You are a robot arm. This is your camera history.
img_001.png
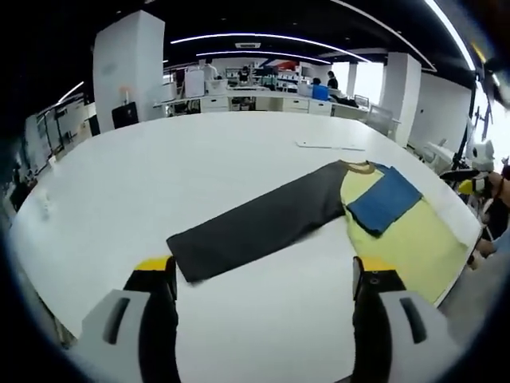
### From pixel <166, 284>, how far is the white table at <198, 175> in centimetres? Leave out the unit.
32.6

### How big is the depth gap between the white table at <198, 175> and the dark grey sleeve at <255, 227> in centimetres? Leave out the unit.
11.4

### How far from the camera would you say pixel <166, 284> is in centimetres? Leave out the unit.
7.1

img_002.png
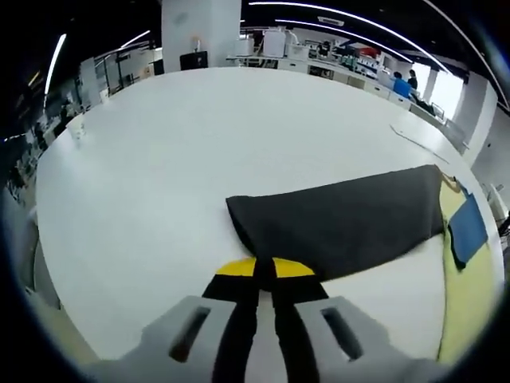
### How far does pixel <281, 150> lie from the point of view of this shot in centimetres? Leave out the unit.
22.7

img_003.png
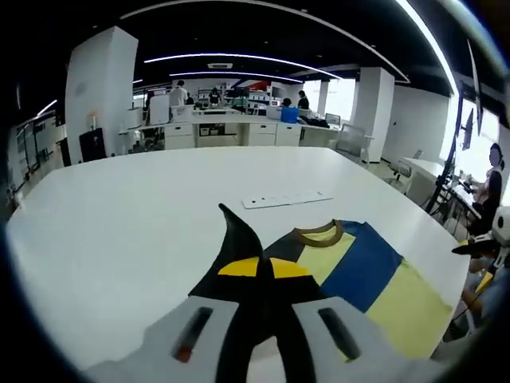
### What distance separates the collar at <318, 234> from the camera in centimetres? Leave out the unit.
37.1

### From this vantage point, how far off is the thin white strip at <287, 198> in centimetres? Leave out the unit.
50.7

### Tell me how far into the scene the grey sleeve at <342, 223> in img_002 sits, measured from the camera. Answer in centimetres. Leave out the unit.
14.8

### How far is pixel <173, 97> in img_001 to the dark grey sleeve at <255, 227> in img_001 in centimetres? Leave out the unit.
243.3

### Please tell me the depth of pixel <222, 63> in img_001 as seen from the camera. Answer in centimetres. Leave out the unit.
529.5

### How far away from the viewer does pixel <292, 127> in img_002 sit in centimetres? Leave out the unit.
28.2

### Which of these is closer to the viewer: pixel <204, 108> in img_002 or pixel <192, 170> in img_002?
pixel <192, 170> in img_002

